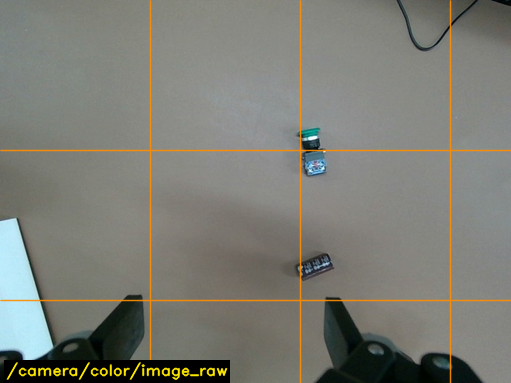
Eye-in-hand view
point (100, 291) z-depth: 58.5 centimeters
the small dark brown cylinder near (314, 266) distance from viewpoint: 55.2 centimeters
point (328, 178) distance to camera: 55.5 centimeters
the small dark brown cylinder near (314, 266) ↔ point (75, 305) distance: 46.2 centimeters
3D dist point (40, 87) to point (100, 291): 38.8 centimeters
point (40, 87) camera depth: 54.5 centimeters
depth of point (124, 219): 56.9 centimeters
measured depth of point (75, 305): 58.9 centimeters
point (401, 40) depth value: 52.6 centimeters
